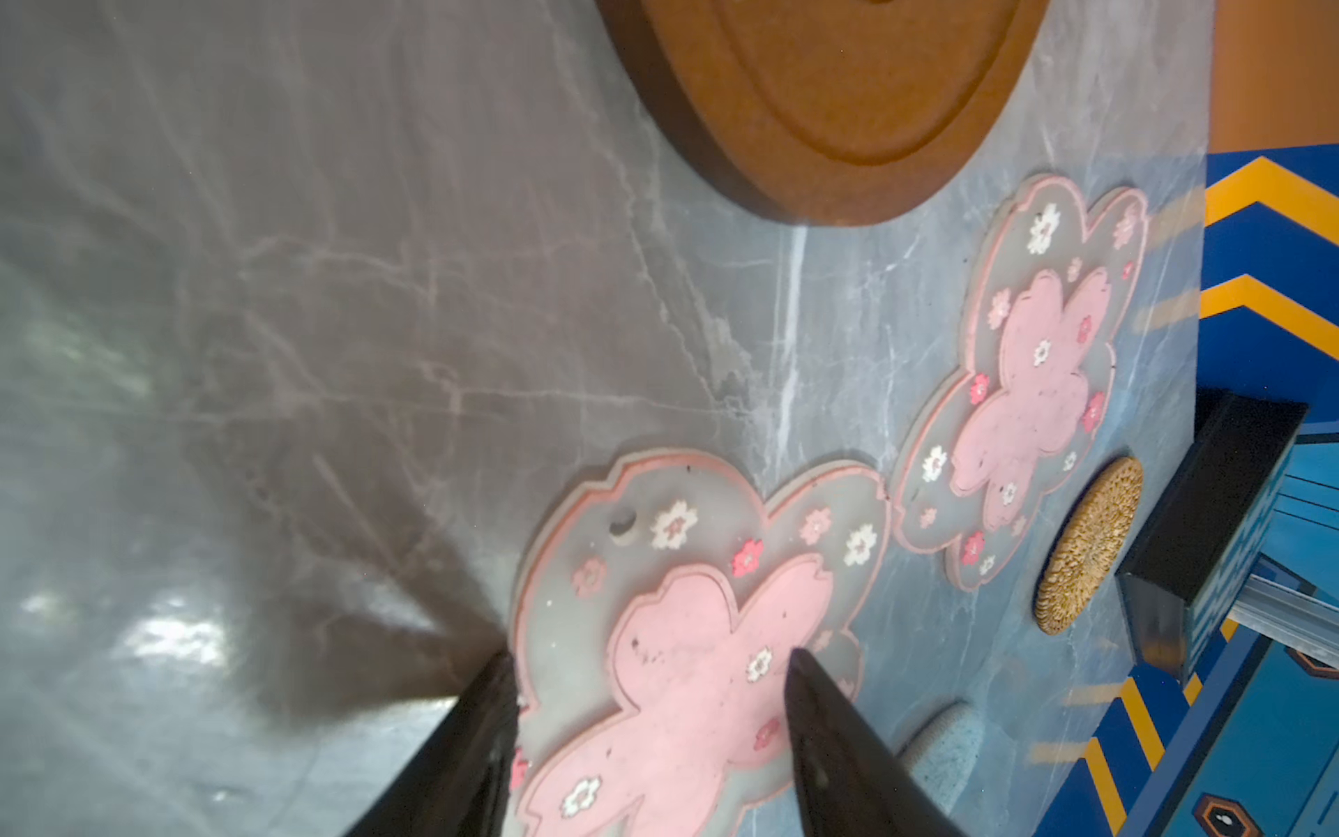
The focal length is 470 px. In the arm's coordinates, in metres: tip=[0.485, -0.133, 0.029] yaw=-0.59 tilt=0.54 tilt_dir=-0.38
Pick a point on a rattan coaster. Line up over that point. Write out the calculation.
Rattan coaster: pixel (1090, 545)
Where the gripper would land: (616, 632)
Offset right in the picture: about 0.295 m
Offset up in the picture: about -0.081 m (as if seen from straight overhead; perspective puts the point's pixel above the landing spot)
Picture right, in the arm's axes = (cos(yaw), sin(yaw)) = (cos(-0.59), sin(-0.59)) = (0.831, -0.556)
Picture up, in the arm's axes = (-sin(yaw), cos(yaw)) = (0.556, 0.831)
Move = offset right * picture right + offset up * picture up = 0.295 * (0.831, -0.556) + (-0.081) * (0.556, 0.831) = (0.200, -0.231) m
Target = tip + move = (0.485, -0.133) + (0.200, -0.231) = (0.685, -0.364) m
Distance to move = sqrt(0.200^2 + (-0.231)^2) = 0.306 m
Lined up before moving (within 0.02 m)? 0.306 >= 0.02, so no
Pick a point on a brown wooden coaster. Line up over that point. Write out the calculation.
Brown wooden coaster: pixel (830, 109)
Where the gripper would land: (616, 632)
Offset right in the picture: about 0.041 m
Offset up in the picture: about 0.099 m
Picture right, in the arm's axes = (cos(yaw), sin(yaw)) = (cos(-0.59), sin(-0.59)) = (0.831, -0.556)
Picture up, in the arm's axes = (-sin(yaw), cos(yaw)) = (0.556, 0.831)
Move = offset right * picture right + offset up * picture up = 0.041 * (0.831, -0.556) + 0.099 * (0.556, 0.831) = (0.089, 0.059) m
Target = tip + move = (0.485, -0.133) + (0.089, 0.059) = (0.574, -0.074) m
Distance to move = sqrt(0.089^2 + 0.059^2) = 0.107 m
Lined up before moving (within 0.02 m)? 0.107 >= 0.02, so no
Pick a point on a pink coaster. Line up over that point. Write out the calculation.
Pink coaster: pixel (1011, 420)
Where the gripper would land: (616, 632)
Offset right in the picture: about 0.164 m
Offset up in the picture: about 0.015 m
Picture right, in the arm's axes = (cos(yaw), sin(yaw)) = (cos(-0.59), sin(-0.59)) = (0.831, -0.556)
Picture up, in the arm's axes = (-sin(yaw), cos(yaw)) = (0.556, 0.831)
Move = offset right * picture right + offset up * picture up = 0.164 * (0.831, -0.556) + 0.015 * (0.556, 0.831) = (0.145, -0.079) m
Target = tip + move = (0.485, -0.133) + (0.145, -0.079) = (0.630, -0.212) m
Distance to move = sqrt(0.145^2 + (-0.079)^2) = 0.165 m
Lined up before moving (within 0.02 m)? 0.165 >= 0.02, so no
